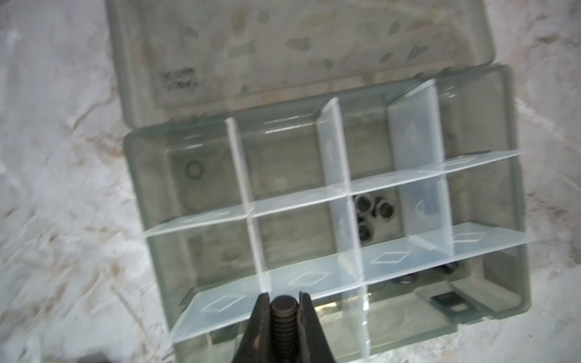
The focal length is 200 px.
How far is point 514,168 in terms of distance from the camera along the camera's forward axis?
0.176 metres

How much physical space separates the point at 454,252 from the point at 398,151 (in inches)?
3.63

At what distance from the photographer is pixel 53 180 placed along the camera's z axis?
180mm

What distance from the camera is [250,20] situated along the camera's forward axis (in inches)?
7.27

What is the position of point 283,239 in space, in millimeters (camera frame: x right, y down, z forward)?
(-4, 45, 201)

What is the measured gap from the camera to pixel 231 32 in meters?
0.184

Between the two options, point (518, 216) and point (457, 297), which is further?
point (457, 297)

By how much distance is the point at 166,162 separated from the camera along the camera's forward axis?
0.188m

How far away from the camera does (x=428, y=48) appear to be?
20.1 centimetres

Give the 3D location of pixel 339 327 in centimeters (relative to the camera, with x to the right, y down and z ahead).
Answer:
(5.4, 13.1, 21.0)

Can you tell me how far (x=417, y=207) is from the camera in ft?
0.604

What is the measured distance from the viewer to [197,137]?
18.9 centimetres

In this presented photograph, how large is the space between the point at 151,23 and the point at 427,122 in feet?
0.803

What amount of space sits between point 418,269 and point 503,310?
10.4 centimetres

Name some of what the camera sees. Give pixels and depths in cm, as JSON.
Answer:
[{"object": "long pale divider", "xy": [314, 280], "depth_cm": 16.6}, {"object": "black bolt", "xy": [283, 324], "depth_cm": 8.0}, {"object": "organizer box", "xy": [516, 194], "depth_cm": 17.4}]

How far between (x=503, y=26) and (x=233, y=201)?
317 millimetres
